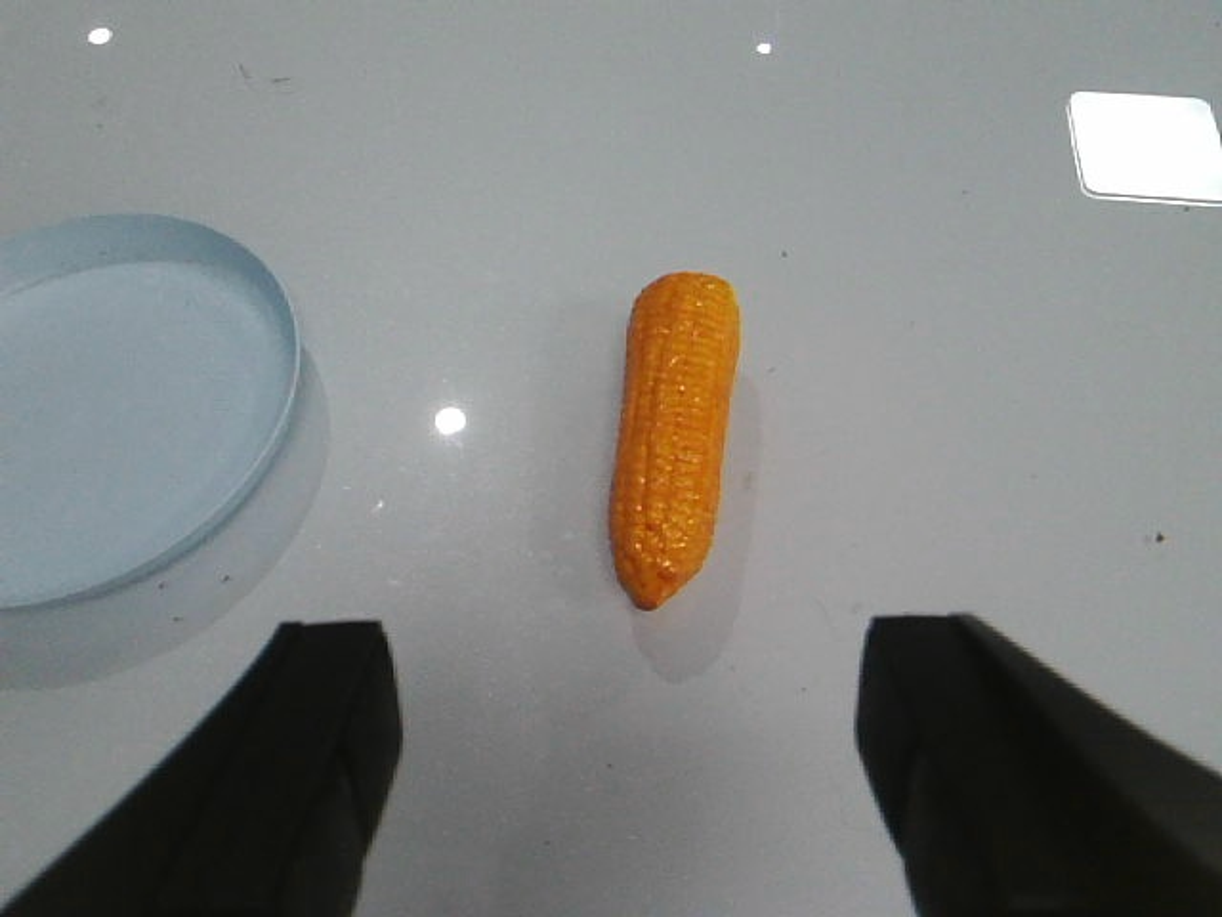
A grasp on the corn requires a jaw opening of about 3.7 centimetres.
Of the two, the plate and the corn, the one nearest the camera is the corn.
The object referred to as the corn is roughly 12.9 centimetres long.
